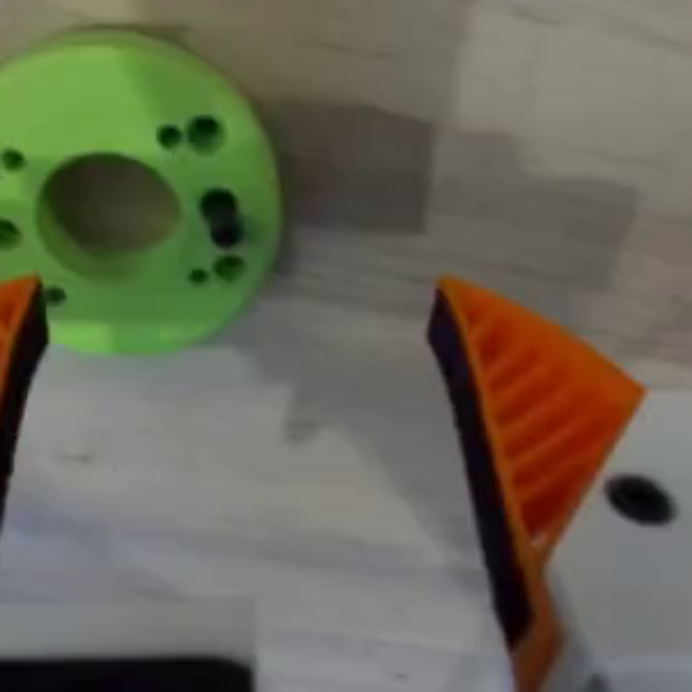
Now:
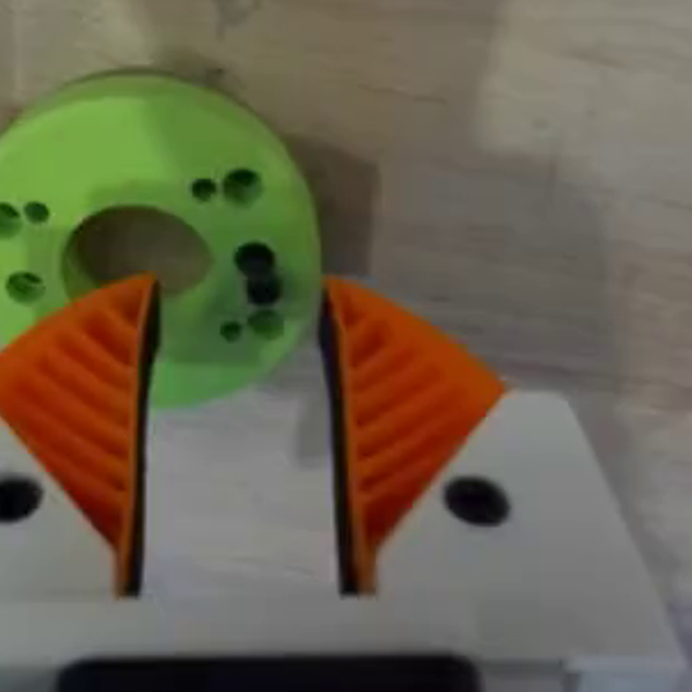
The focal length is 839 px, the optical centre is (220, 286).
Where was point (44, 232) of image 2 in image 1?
[20, 179]
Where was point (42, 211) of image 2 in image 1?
[17, 160]
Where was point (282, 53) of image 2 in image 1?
[241, 11]
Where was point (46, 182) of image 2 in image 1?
[21, 130]
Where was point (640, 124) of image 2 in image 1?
[574, 79]
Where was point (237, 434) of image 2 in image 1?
[205, 387]
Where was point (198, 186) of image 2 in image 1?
[164, 134]
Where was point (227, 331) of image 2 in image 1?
[195, 276]
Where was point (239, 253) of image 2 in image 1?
[204, 198]
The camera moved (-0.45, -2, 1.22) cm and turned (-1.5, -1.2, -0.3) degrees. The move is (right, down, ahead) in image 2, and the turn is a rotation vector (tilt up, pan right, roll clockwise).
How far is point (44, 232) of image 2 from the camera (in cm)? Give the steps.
In image 1: (20, 179)
Lens distortion: small
With the camera's turn undone = (20, 179) rotated by (1.5, 1.2, 0.3) degrees = (38, 156)
Disparity in y = 156 - 232 = -76 px
Pixels from centre = 156 - 286 = -130 px
Depth = (focal length * move down - pixels from centre * move ahead) / disparity = (839 * (-2) - (-130) * 1.22) / (-76) = (-1678 - (-158.6)) / (-76) = -1519.4 / (-76) = 20.0 cm
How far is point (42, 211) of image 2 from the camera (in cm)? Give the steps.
In image 1: (17, 160)
Lens distortion: small
With the camera's turn undone = (17, 160) rotated by (1.5, 1.2, 0.3) degrees = (35, 137)
Disparity in y = 137 - 211 = -74 px
Pixels from centre = 137 - 286 = -149 px
Depth = (focal length * move down - pixels from centre * move ahead) / disparity = (839 * (-2) - (-149) * 1.22) / (-74) = (-1678 - (-181.78)) / (-74) = -1496.22 / (-74) = 20.2 cm
